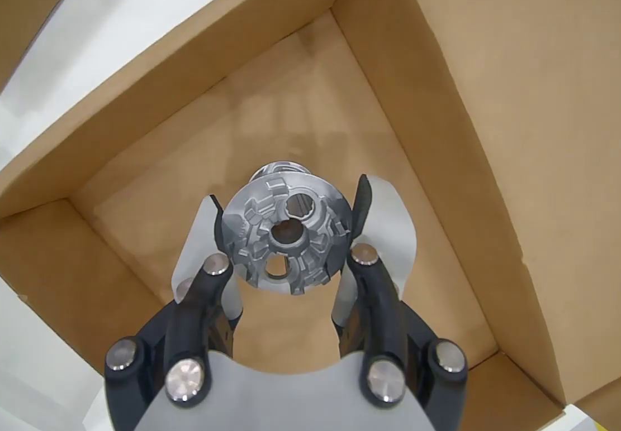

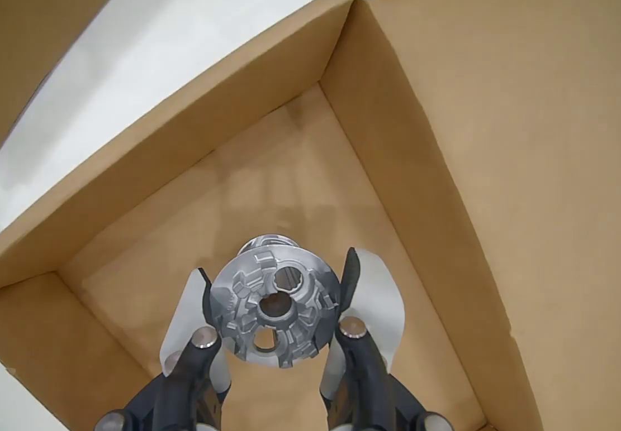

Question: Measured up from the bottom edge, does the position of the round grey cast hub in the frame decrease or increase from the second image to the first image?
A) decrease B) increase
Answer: B)

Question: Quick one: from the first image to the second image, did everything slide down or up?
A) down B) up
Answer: A)

